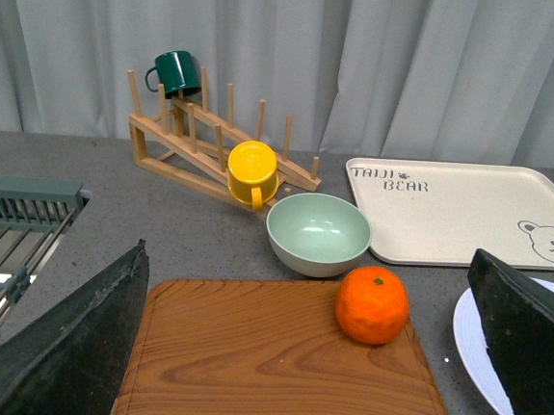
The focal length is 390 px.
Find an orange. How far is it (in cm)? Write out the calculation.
Position in the image: (372, 304)
Edge pixels: (372, 267), (372, 344)
Size in pixels = 344 - 267 = 77 px
True size ≈ 7.7 cm
Depth = focal length · true size / size in pixels = 390 · 7.7 / 77 = 39.0 cm
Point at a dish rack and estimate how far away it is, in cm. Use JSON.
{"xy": [16, 218], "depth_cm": 63.4}
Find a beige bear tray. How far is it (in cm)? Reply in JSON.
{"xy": [432, 213], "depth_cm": 63.6}
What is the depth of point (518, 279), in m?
0.084
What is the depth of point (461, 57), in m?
0.677
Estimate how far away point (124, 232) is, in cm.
55.2
